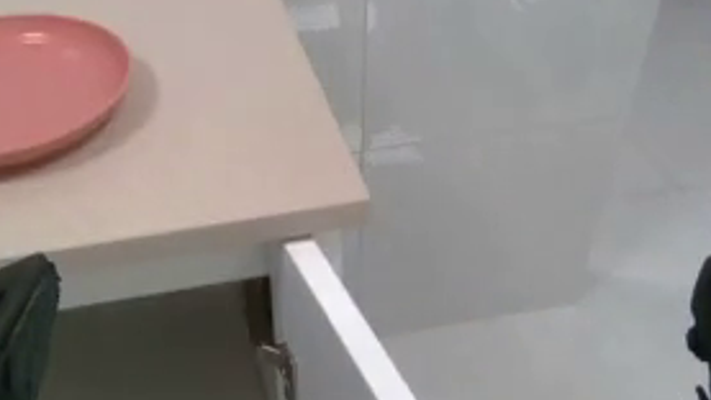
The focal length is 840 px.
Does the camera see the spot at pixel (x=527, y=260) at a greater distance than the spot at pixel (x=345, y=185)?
yes
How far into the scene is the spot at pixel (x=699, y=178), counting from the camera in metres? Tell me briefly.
Looks like 1.56 meters.
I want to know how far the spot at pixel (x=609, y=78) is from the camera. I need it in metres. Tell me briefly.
Around 1.22 meters.
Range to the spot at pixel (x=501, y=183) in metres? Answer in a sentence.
It's 1.30 meters away.
